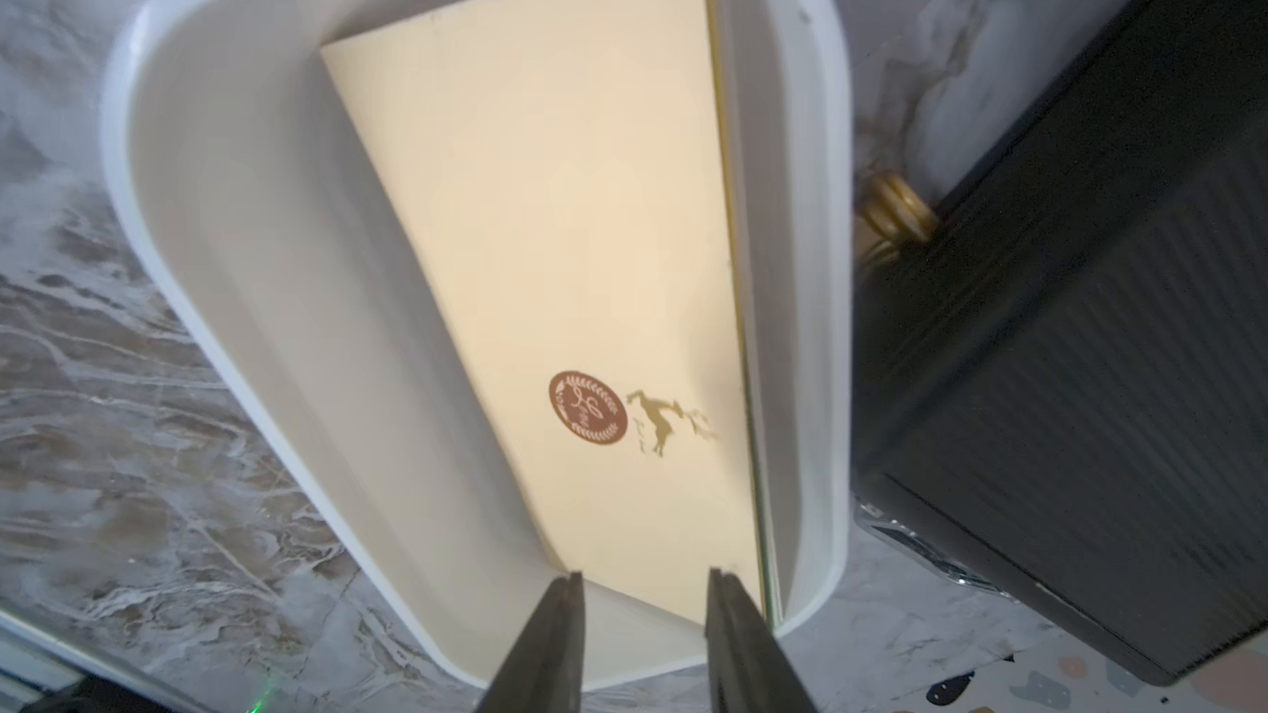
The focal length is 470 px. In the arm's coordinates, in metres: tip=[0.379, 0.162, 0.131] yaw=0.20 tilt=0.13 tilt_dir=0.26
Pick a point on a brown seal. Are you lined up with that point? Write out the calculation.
Brown seal: at (588, 409)
Going straight down, the gripper lands at: (625, 410)
Gap right in the picture ≈ -0.012 m
Gap up in the picture ≈ -0.005 m
Picture right, in the arm's axes = (cos(yaw), sin(yaw)) = (cos(0.20), sin(0.20)) = (0.980, 0.199)
Picture up, in the arm's axes = (-sin(yaw), cos(yaw)) = (-0.199, 0.980)
Move = gap right · picture right + gap up · picture up = -0.012 · (0.980, 0.199) + (-0.005) · (-0.199, 0.980) = (-0.011, -0.007) m
Goal = tip + move = (0.379, 0.162) + (-0.011, -0.007) = (0.368, 0.155) m
Distance to move = √((-0.011)² + (-0.007)²) = 0.013 m
Lined up (within 0.02 m)? 0.013 < 0.02, so yes
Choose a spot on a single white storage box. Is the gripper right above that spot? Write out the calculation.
Single white storage box: at (223, 240)
Going straight down, the gripper lands at: (625, 410)
Gap right in the picture ≈ -0.099 m
Gap up in the picture ≈ 0.054 m
Picture right, in the arm's axes = (cos(yaw), sin(yaw)) = (cos(0.20), sin(0.20)) = (0.980, 0.199)
Picture up, in the arm's axes = (-sin(yaw), cos(yaw)) = (-0.199, 0.980)
Move = gap right · picture right + gap up · picture up = -0.099 · (0.980, 0.199) + 0.054 · (-0.199, 0.980) = (-0.108, 0.033) m
Goal = tip + move = (0.379, 0.162) + (-0.108, 0.033) = (0.271, 0.195) m
Distance to move = √((-0.108)² + 0.033²) = 0.113 m
Lined up (within 0.02 m)? 0.113 ≥ 0.02, so no
